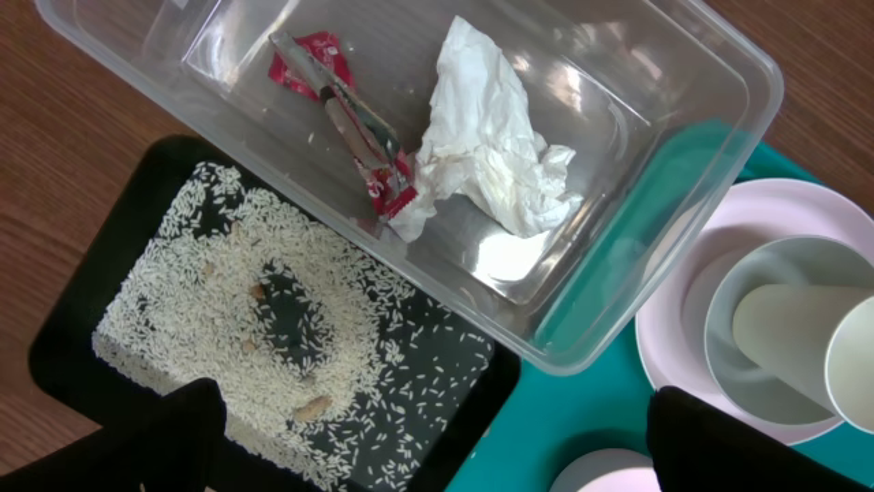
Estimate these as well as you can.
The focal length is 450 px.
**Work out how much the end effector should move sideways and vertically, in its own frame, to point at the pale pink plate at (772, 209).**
23.3 centimeters right and 3.9 centimeters down.

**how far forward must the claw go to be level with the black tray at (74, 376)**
16.7 centimeters.

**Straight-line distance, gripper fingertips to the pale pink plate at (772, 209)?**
32.1 centimeters.

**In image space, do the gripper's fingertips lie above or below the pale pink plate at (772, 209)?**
Below.

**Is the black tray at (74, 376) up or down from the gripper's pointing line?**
Down.

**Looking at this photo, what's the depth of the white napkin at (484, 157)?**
26.4 centimeters.

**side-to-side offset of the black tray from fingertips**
25.8 centimeters left.

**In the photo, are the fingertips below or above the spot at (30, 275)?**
Below.

